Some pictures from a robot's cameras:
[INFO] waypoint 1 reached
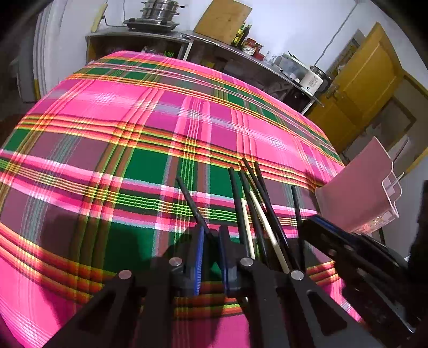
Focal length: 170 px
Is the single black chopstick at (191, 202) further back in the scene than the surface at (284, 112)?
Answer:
nope
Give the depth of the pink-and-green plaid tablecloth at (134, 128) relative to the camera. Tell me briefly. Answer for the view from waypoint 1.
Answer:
Around 15.6 centimeters.
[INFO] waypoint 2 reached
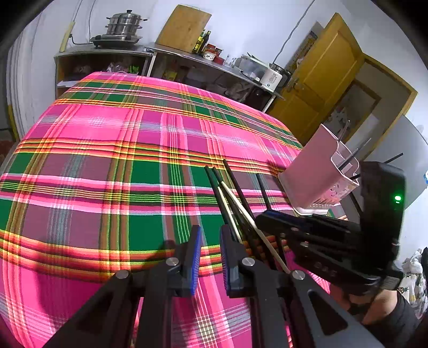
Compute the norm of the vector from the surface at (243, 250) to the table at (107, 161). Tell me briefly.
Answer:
approx 18.1 centimeters
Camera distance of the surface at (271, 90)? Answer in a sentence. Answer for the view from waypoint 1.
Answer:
Its depth is about 125.1 centimeters.
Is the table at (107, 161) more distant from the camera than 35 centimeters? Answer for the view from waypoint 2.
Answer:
nope
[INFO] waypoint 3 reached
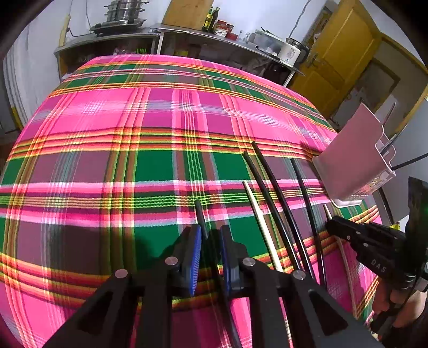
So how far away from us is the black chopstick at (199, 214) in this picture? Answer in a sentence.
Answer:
It's 13.5 centimeters away.
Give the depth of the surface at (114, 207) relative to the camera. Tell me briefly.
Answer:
Close to 11.4 centimeters.
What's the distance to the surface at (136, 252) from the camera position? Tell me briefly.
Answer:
Maybe 10.4 centimeters.
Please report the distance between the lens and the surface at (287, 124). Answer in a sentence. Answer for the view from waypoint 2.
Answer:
It's about 157.7 centimeters away.
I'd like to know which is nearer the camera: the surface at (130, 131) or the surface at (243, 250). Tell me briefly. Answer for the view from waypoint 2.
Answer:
The surface at (243, 250), I think.
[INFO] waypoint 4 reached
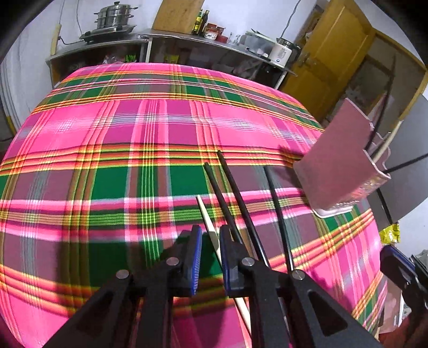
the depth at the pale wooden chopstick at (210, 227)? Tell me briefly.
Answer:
Estimated at 14.3 centimeters.
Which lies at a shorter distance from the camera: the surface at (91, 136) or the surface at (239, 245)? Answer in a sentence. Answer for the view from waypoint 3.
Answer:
Pretty sure it's the surface at (239, 245).
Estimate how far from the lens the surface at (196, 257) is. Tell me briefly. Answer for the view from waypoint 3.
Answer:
Around 8.7 centimeters.
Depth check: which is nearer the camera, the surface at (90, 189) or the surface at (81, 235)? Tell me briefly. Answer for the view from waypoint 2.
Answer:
Should be the surface at (81, 235).
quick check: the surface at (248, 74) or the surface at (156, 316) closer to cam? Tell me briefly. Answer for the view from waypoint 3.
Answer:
Should be the surface at (156, 316).
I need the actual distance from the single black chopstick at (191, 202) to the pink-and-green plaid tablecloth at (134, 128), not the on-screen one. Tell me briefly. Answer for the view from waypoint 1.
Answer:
Around 10.2 centimeters, point to point.
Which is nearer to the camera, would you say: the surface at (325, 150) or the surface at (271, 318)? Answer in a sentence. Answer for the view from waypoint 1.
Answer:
That would be the surface at (271, 318).
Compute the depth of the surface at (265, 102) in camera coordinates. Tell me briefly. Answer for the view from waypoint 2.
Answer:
128.2 centimeters, roughly.
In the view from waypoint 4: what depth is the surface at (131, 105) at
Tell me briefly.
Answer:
Estimated at 20.1 centimeters.
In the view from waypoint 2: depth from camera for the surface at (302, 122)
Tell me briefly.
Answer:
159.5 centimeters or so.
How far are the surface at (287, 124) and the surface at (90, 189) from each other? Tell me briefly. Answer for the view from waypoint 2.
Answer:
185.9 centimeters or so.
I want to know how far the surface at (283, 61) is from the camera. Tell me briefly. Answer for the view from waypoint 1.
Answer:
Depth: 101.8 centimeters.
